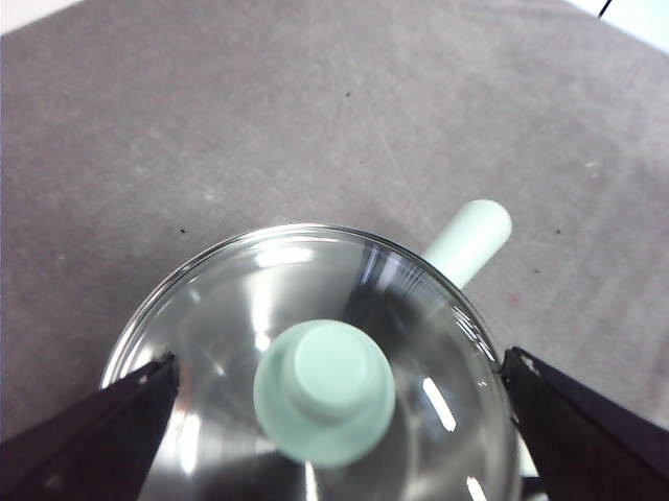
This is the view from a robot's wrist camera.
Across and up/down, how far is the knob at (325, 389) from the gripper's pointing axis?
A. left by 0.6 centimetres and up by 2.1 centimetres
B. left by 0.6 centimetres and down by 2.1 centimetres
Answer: B. left by 0.6 centimetres and down by 2.1 centimetres
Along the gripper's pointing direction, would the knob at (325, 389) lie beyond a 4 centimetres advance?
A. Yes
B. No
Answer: B. No
